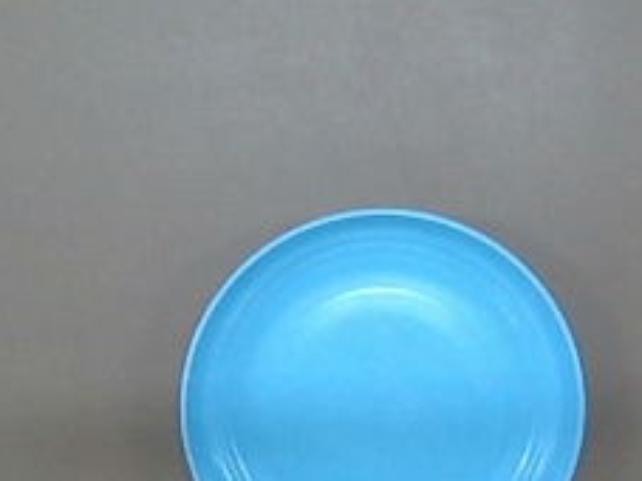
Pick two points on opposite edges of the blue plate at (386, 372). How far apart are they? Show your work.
Actual size ≈ 19.7 cm
Edges: (182, 407), (584, 407)
Size in the image = 584 − 182 = 402 px
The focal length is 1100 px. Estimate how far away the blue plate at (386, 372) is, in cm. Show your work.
Distance = focal length × actual size ÷ size in the image = 1100 × 19.7 ÷ 402 = 53.9 cm
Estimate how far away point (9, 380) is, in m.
0.559
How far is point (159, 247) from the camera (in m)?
0.548
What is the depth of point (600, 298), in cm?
55.3
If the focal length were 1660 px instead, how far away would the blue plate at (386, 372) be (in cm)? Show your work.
Distance = focal length × actual size ÷ size in the image = 1660 × 19.7 ÷ 402 = 81.3 cm
